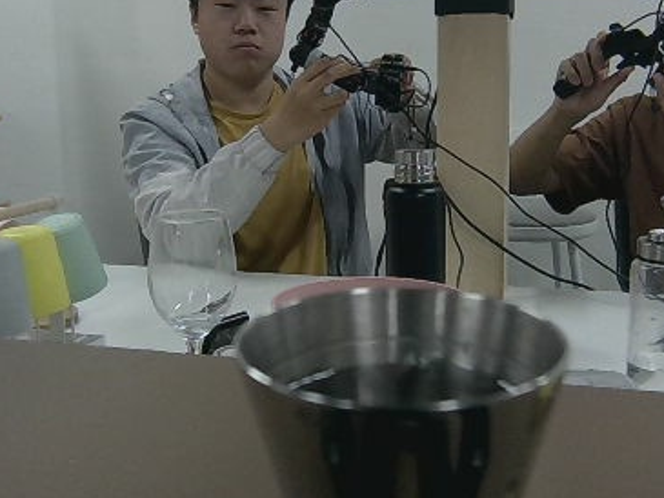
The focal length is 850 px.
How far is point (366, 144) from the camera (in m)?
1.628
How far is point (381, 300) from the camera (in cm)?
18.2
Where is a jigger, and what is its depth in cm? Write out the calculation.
Pixel: (426, 448)
Endpoints: (271, 453), (533, 453)
Apparent span = 533 − 271 = 262 px
Actual span ≈ 4.4 cm
Depth = focal length × actual span ÷ apparent span = 850 × 4.4 ÷ 262 = 14.3 cm
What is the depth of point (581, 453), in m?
0.461
